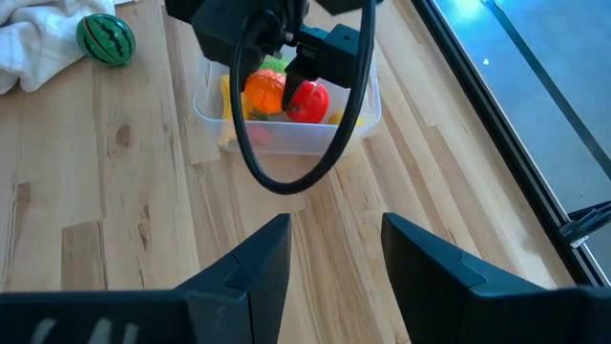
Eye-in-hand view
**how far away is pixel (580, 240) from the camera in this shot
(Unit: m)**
0.355 m.

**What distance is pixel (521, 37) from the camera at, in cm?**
178.8 cm.

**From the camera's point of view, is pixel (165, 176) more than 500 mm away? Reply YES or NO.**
NO.

